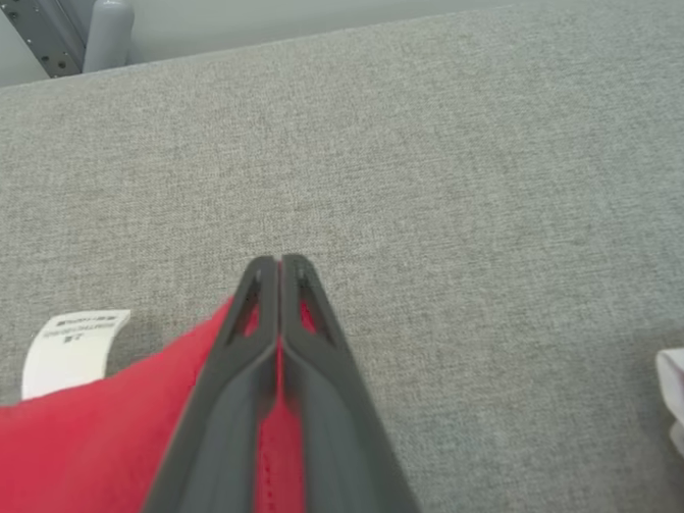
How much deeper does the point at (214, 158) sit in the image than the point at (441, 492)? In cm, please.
by 4.4 centimeters

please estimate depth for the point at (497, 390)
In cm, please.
The point at (497, 390) sits about 16.7 centimeters away.

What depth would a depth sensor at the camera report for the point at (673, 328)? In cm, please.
About 18.0 centimeters.

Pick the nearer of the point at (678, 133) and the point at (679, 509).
The point at (679, 509), I think.

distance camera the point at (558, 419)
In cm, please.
I'd say 16.5 centimeters.

